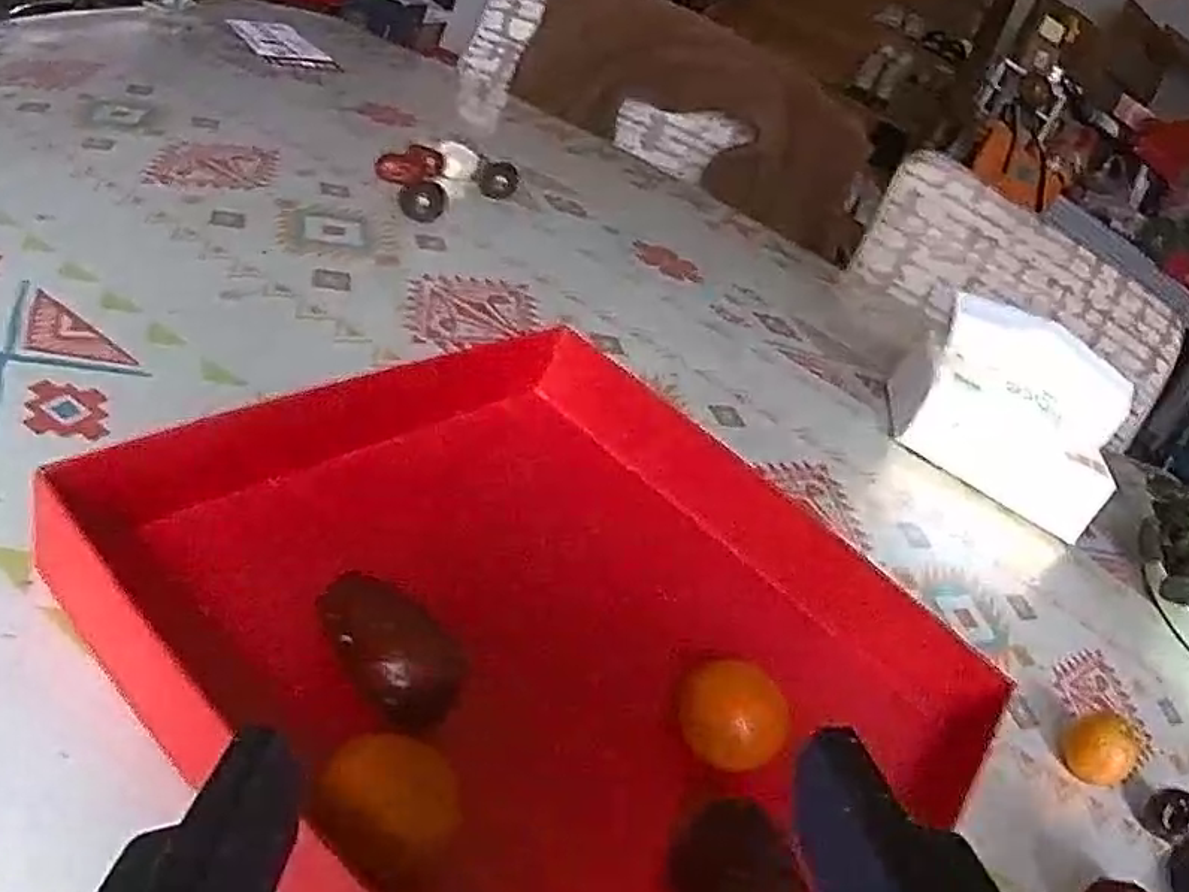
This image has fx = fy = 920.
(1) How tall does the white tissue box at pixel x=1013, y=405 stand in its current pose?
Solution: Its top is 8.9 centimeters up.
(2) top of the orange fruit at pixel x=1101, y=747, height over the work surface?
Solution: Its top is 2.9 centimeters up.
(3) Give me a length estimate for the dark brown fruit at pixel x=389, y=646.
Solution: around 4.5 centimeters
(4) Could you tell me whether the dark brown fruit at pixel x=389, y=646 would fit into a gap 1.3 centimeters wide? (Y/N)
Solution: N.
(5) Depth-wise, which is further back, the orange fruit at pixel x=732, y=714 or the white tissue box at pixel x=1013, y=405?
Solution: That would be the white tissue box.
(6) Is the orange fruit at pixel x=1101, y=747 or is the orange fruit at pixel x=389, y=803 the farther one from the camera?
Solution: The orange fruit at pixel x=1101, y=747 is farther.
